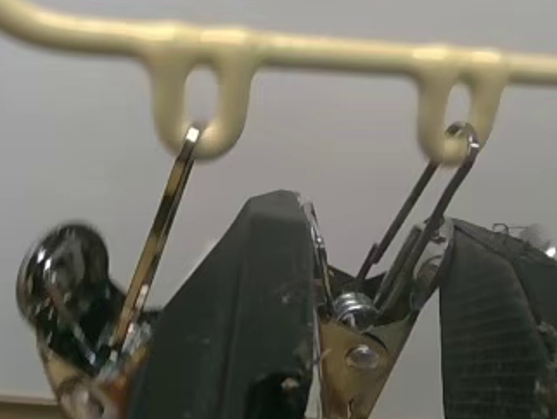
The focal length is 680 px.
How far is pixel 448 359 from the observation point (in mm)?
90

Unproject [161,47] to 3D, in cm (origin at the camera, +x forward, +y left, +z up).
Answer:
(10.9, 1.8, 2.6)

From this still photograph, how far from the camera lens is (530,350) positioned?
7.0 centimetres

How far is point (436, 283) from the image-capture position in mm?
106

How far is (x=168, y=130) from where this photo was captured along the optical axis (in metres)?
0.12

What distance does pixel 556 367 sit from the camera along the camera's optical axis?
0.218 ft

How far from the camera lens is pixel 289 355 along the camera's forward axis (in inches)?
2.61

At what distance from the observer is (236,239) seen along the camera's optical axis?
0.277 feet

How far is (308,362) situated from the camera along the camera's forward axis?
0.07 metres

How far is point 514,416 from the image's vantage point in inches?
2.74
